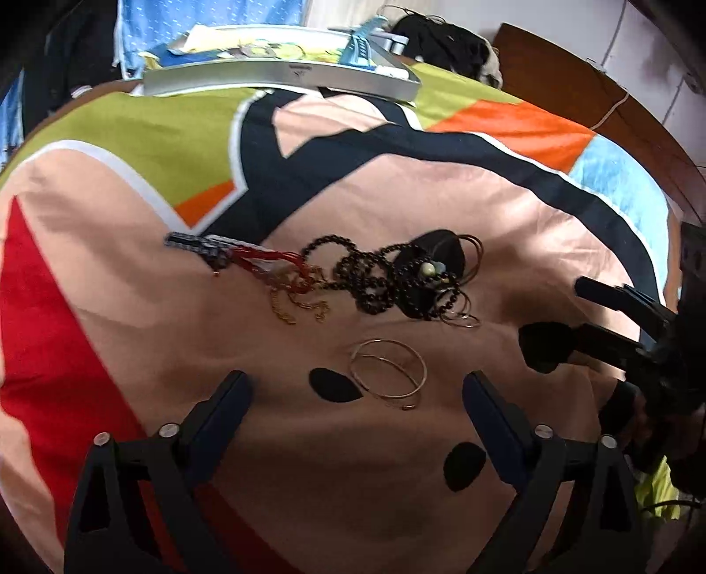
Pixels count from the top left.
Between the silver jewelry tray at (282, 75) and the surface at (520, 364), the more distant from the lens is the silver jewelry tray at (282, 75).
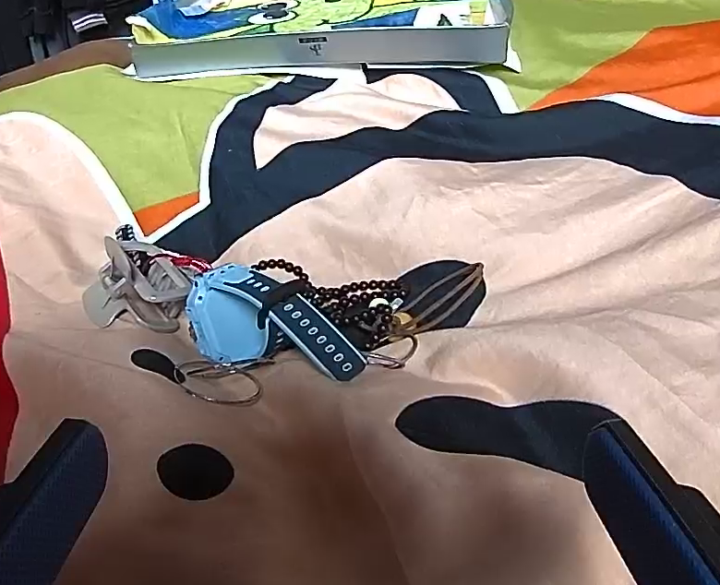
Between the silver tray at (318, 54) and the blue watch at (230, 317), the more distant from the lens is the silver tray.
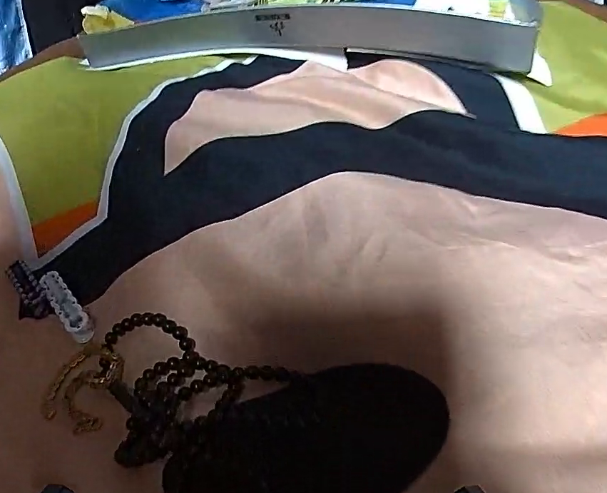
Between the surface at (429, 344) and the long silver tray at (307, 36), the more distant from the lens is the long silver tray at (307, 36).
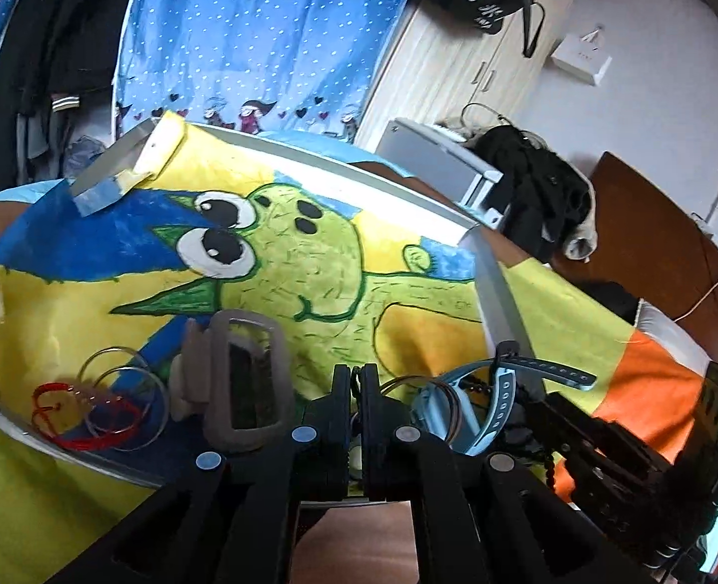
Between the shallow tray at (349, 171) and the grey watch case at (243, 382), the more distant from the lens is the shallow tray.
